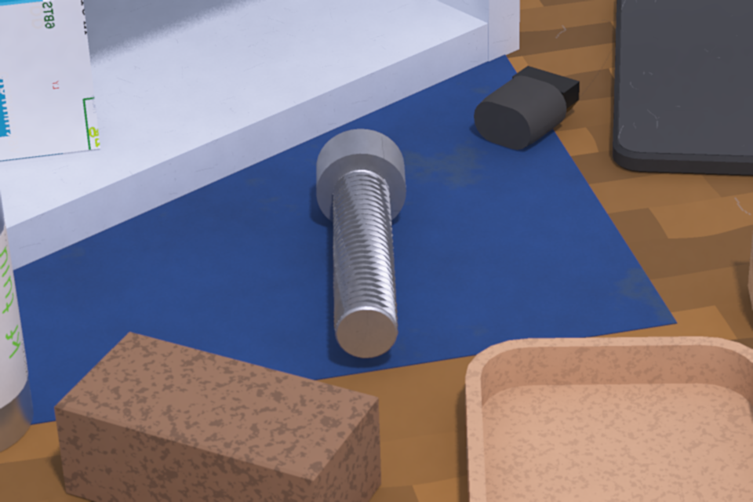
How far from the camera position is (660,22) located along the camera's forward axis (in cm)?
80.1

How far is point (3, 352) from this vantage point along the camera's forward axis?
0.572 m

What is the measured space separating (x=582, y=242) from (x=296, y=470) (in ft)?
0.616

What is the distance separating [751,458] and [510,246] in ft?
0.450

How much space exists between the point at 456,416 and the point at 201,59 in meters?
0.230

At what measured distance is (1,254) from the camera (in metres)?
0.561

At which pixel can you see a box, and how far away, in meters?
(212, 431), 0.539 meters

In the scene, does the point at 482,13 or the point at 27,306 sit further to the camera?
the point at 482,13

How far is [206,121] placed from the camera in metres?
0.722

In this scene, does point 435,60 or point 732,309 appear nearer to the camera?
point 732,309

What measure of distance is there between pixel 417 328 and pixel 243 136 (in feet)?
0.407

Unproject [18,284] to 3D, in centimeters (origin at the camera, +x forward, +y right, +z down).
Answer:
(66.3, -12.1, 1.1)

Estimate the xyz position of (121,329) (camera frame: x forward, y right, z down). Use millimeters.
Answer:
(638, -83, 26)

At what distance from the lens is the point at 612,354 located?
1.954ft

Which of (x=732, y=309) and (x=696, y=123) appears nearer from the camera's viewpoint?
(x=732, y=309)

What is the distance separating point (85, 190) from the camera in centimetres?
68.2

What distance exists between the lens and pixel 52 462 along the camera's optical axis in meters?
0.581

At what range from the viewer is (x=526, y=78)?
74.1 cm
